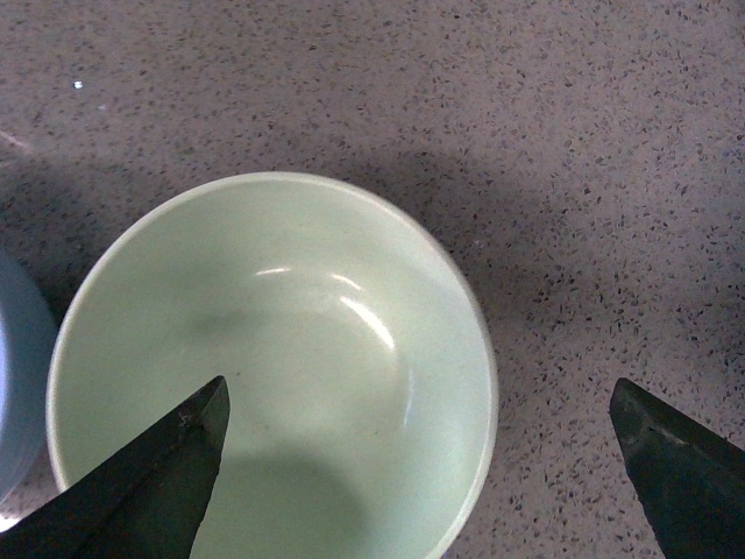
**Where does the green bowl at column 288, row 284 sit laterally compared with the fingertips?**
left 4.0 centimetres

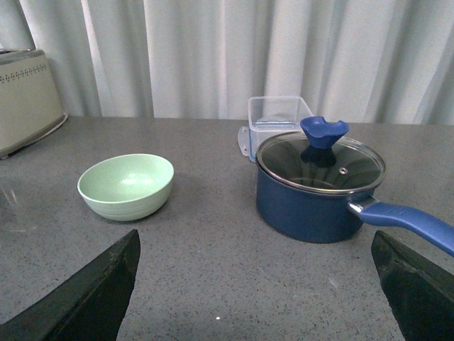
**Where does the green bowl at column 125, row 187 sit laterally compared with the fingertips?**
left 17.6 centimetres

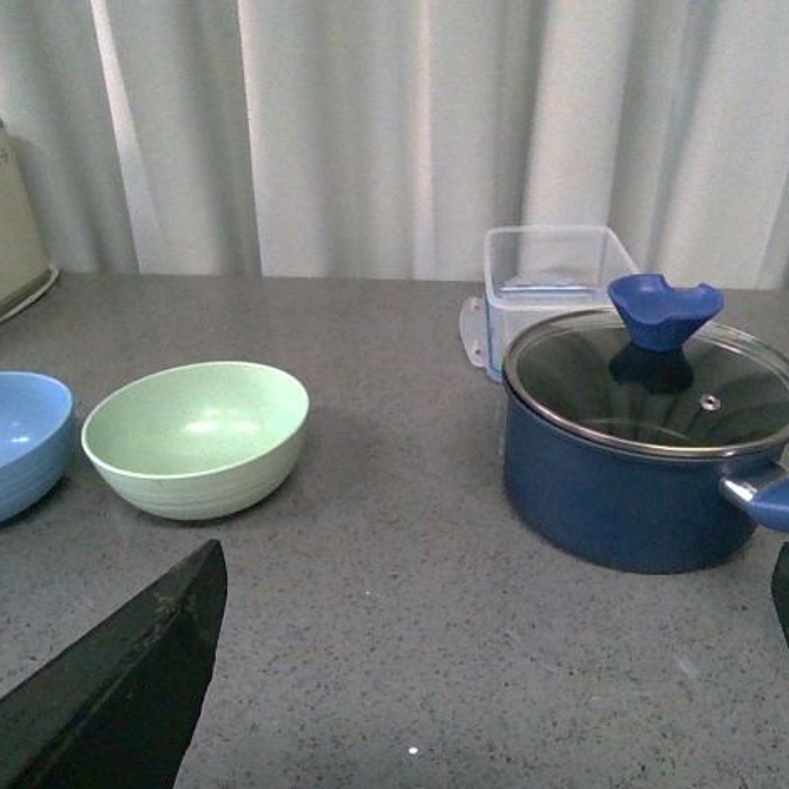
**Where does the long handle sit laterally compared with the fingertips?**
right 15.1 centimetres

